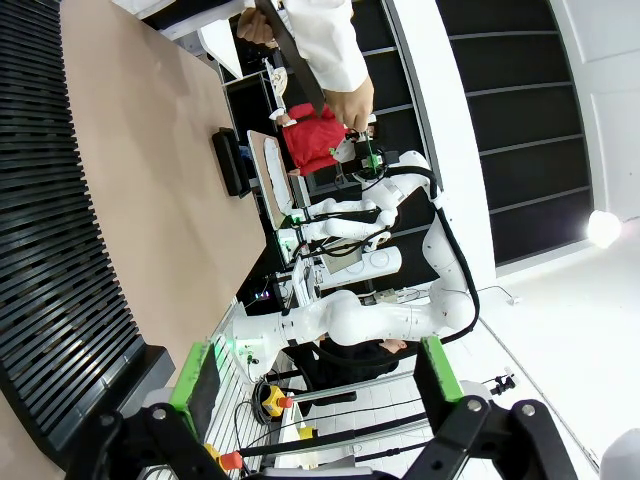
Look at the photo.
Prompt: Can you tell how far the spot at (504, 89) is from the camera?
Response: The spot at (504, 89) sits 4.46 m from the camera.

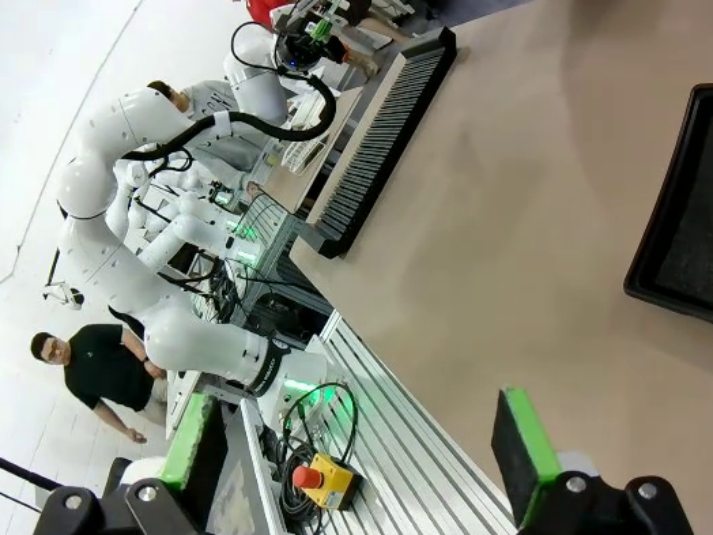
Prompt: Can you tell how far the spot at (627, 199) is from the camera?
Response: The spot at (627, 199) sits 0.38 m from the camera.

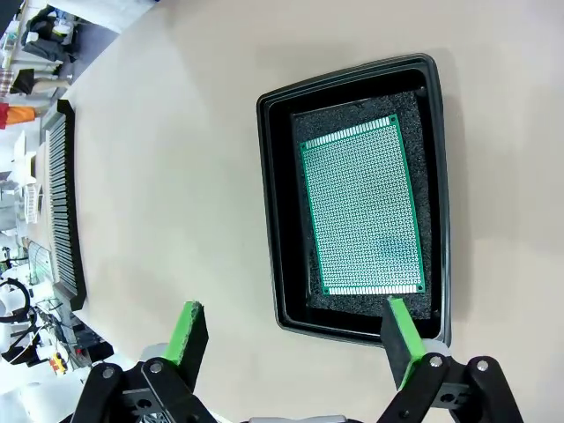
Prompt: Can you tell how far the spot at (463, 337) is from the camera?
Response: The spot at (463, 337) sits 0.19 m from the camera.

